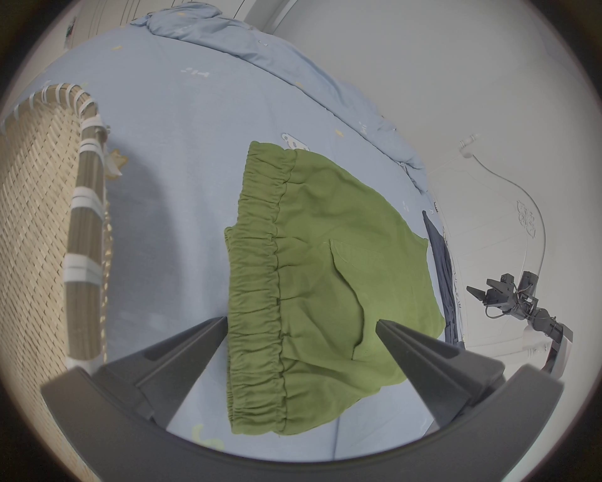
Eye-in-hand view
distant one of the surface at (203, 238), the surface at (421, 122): the surface at (421, 122)
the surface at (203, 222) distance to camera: 11.8 cm
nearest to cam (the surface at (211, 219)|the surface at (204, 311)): the surface at (204, 311)
